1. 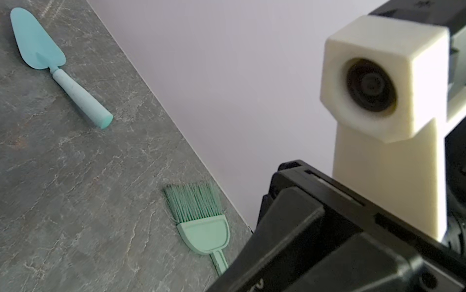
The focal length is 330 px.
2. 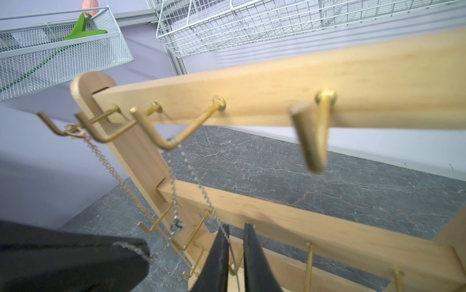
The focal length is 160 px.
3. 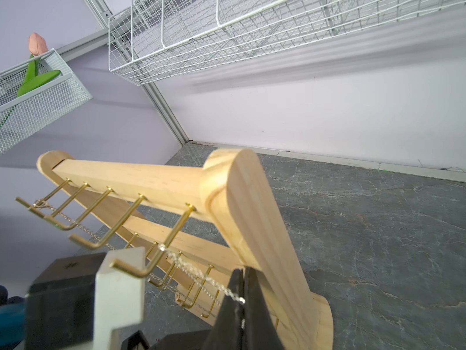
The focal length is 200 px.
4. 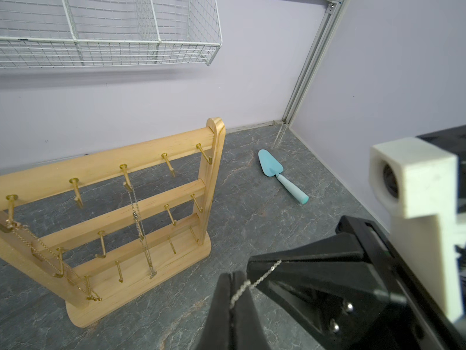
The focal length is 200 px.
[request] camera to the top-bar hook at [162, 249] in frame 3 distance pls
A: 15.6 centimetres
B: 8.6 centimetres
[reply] B
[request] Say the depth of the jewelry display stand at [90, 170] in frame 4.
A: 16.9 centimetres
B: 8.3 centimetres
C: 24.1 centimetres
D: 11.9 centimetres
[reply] A
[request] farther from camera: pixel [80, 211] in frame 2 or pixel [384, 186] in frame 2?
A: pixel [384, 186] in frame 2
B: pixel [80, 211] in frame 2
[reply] B
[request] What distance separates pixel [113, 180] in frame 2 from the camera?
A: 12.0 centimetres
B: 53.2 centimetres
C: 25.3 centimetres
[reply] B
